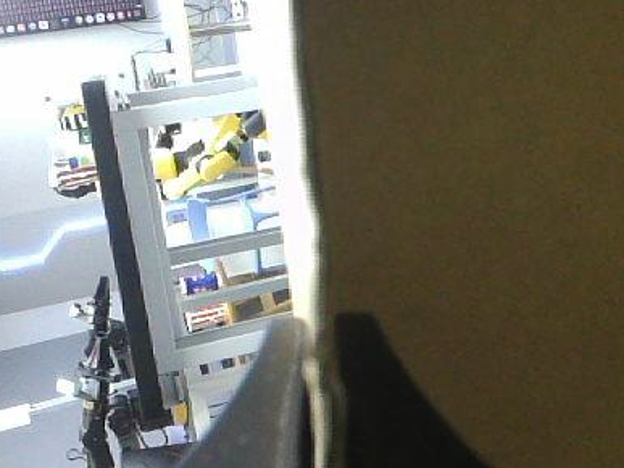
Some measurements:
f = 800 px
<question>Compute the depth of the point at (x=147, y=267) in camera coordinates. Round it. Write numbers in words.</question>
<answer>One hundred ninety-four centimetres</answer>
<question>Depth estimate for the point at (x=152, y=288), please. Round it. Write numbers in words.</question>
<answer>One hundred ninety-five centimetres</answer>
<question>I'd like to know the distance between the point at (x=237, y=417) and the point at (x=89, y=234). Round it. Write numbers in words.</question>
<answer>Five hundred eight centimetres</answer>
<question>What distance is the point at (x=89, y=234) from the camera at? Round it. Write numbers in words.</question>
<answer>Four hundred ninety-eight centimetres</answer>
<question>From the camera's point of view, which is nearer: the point at (x=170, y=381) or the point at (x=237, y=417)?</question>
<answer>The point at (x=237, y=417)</answer>
